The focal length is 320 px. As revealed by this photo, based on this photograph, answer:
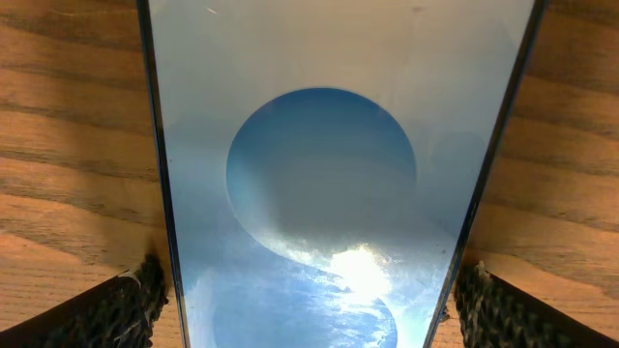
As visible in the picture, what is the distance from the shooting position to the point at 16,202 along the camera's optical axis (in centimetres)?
8.5

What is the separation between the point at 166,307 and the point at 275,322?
3.6cm

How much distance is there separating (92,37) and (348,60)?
2.22 inches

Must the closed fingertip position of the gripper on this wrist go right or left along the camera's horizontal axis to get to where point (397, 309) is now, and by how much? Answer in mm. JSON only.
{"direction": "right", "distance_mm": 27}

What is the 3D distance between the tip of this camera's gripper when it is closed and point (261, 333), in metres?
0.023

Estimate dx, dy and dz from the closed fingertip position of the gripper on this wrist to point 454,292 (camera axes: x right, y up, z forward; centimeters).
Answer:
(4.4, -0.2, 0.0)

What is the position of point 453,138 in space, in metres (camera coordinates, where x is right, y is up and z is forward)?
(0.033, 0.008, 0.073)

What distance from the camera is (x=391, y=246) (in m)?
0.084

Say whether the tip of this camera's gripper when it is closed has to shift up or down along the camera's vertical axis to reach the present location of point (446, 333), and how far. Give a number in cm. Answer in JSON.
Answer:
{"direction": "down", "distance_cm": 2.0}

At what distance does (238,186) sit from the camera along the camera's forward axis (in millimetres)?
77

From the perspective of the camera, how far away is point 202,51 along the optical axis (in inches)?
2.55

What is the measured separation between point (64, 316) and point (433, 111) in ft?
0.293

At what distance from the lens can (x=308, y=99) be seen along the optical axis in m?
0.068

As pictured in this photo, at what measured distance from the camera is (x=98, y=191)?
0.084 metres

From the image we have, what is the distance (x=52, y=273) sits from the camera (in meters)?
0.096

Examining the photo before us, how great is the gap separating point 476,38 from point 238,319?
0.098 m

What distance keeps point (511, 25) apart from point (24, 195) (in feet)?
0.413

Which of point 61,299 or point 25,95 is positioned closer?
point 25,95

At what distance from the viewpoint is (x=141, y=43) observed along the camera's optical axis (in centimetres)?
6.9

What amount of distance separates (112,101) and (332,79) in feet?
0.171

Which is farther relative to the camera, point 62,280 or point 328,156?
point 62,280

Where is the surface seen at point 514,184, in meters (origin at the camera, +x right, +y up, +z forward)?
(0.053, -0.003, 0.082)

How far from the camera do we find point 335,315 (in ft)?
0.311

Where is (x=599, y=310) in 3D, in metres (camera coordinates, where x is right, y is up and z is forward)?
(0.092, -0.044, 0.100)

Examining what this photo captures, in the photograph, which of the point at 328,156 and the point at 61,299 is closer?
the point at 328,156
